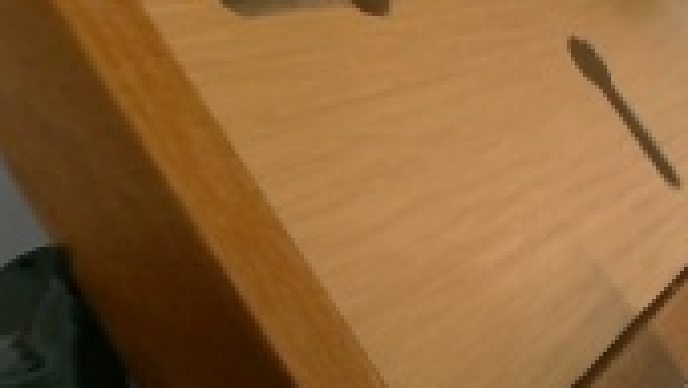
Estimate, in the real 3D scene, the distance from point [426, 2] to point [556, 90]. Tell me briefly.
Straight line: 2.5 centimeters.

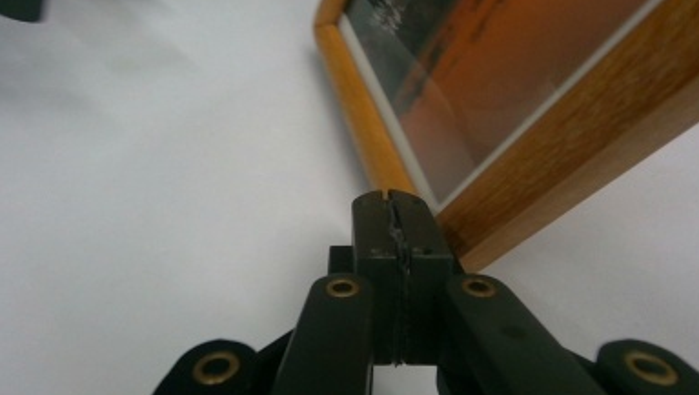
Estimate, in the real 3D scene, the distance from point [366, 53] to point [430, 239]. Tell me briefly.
Straight line: 9.0 centimeters.

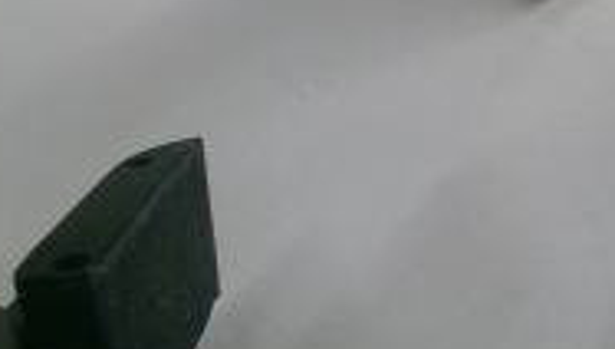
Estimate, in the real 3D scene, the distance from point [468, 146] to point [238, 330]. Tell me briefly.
Straight line: 6.3 centimeters.

